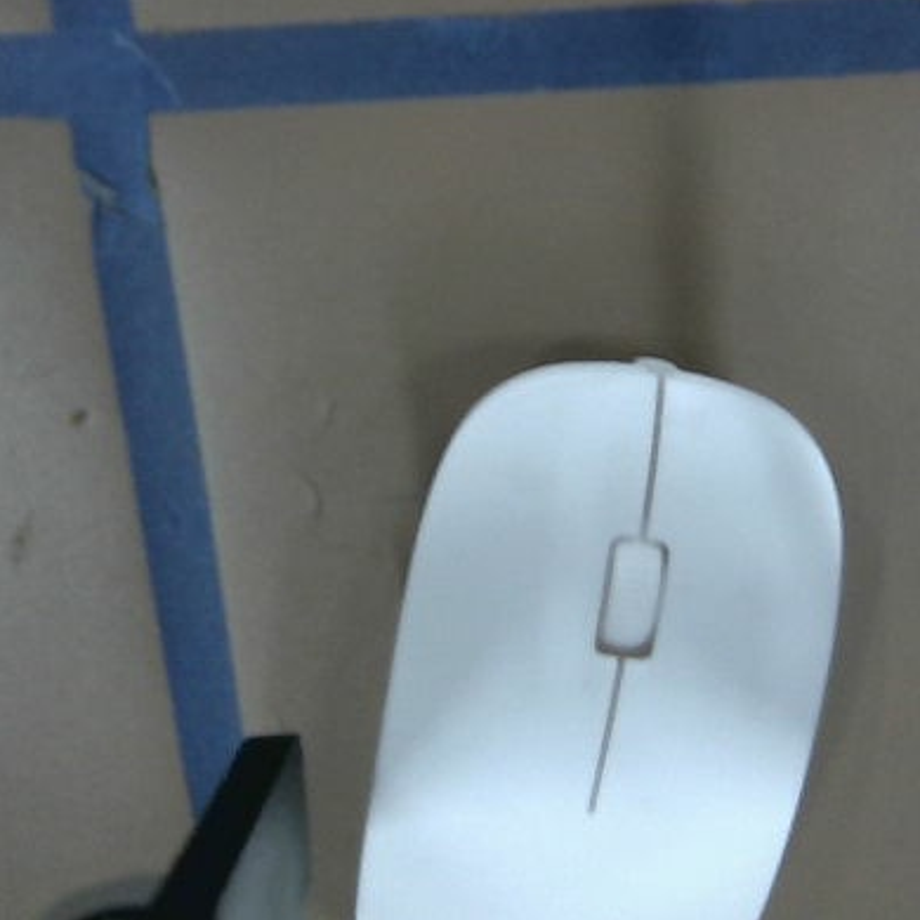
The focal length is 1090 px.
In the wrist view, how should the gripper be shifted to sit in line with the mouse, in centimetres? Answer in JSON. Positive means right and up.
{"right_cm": -0.5, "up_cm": 1.9}

